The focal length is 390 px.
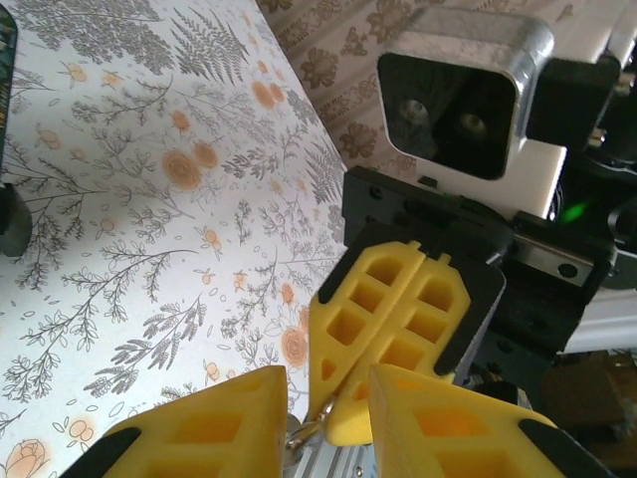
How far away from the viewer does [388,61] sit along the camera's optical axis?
0.110 m

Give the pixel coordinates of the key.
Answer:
(299, 430)

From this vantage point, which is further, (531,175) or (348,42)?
(348,42)

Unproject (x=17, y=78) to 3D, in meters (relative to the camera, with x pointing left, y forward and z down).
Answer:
(0.204, 0.258, -0.108)

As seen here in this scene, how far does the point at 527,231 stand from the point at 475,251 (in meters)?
0.027

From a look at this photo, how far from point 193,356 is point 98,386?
7.3 cm

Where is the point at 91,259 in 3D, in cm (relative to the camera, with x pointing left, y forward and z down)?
(15.3, 25.6, 1.3)

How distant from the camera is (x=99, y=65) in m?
0.315

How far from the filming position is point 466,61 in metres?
0.098

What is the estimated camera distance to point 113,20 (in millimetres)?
346

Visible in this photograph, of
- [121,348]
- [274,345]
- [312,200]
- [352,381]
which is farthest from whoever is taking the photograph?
[312,200]

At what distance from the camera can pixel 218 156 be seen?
1.310 ft

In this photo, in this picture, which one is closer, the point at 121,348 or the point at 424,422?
the point at 424,422

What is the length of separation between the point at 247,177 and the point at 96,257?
199 millimetres

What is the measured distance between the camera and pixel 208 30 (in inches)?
18.33

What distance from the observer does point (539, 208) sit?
0.139 meters

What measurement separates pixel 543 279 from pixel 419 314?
0.056m

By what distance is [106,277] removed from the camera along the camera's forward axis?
0.260 metres
